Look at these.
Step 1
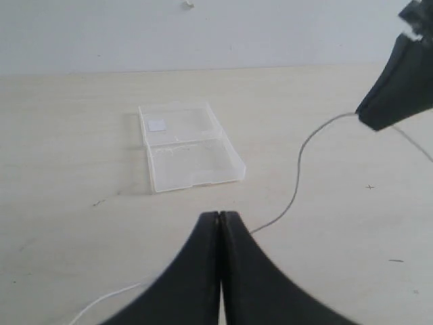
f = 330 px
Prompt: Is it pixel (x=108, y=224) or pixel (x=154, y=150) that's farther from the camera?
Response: pixel (x=154, y=150)

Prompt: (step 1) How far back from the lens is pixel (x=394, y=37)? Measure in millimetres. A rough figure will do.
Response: about 750 mm

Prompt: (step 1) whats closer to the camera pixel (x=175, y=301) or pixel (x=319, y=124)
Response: pixel (x=175, y=301)

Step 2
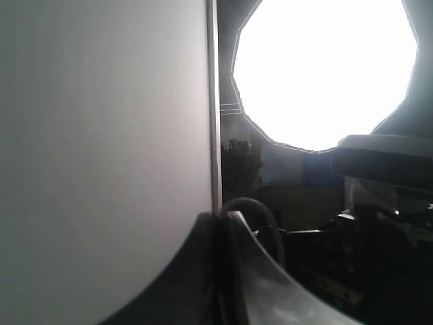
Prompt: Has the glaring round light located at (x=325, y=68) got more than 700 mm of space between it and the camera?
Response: yes

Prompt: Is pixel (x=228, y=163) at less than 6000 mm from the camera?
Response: yes

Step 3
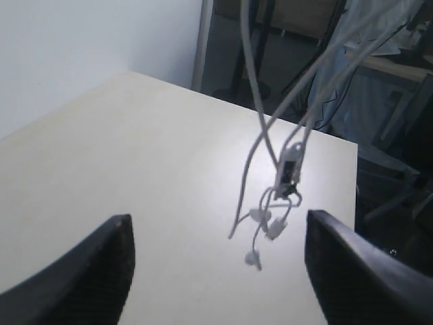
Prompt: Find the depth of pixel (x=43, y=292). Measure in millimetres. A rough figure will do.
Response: about 71 mm

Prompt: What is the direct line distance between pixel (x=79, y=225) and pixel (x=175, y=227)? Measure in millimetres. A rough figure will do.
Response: about 153 mm

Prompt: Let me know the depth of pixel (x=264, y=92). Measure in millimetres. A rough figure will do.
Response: about 2862 mm

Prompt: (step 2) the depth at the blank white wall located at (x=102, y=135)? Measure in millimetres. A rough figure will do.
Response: about 774 mm

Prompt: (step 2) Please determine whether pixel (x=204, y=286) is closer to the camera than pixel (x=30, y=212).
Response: yes

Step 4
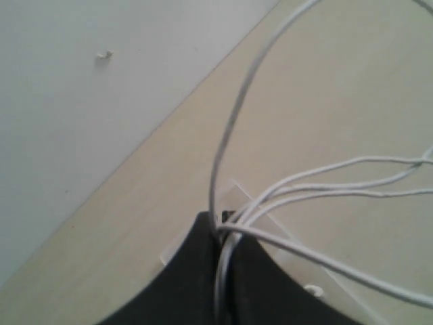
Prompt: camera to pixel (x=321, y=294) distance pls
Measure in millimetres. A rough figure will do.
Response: about 259 mm

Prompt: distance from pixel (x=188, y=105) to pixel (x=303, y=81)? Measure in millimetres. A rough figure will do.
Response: about 158 mm

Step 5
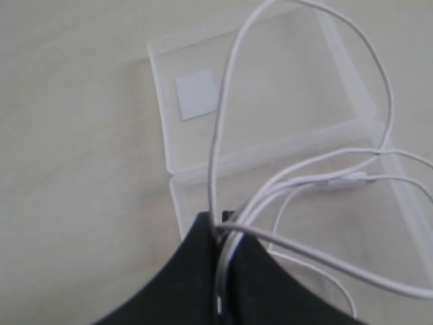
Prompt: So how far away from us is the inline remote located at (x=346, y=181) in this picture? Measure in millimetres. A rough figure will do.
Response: about 169 mm

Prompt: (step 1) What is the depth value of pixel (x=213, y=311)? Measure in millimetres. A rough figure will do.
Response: about 64 mm

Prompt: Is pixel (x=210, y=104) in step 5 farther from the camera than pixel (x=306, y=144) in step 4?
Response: no

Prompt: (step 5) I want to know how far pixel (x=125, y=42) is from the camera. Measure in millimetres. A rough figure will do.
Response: about 235 mm

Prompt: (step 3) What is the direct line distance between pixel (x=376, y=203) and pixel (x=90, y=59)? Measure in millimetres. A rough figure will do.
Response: about 1725 mm

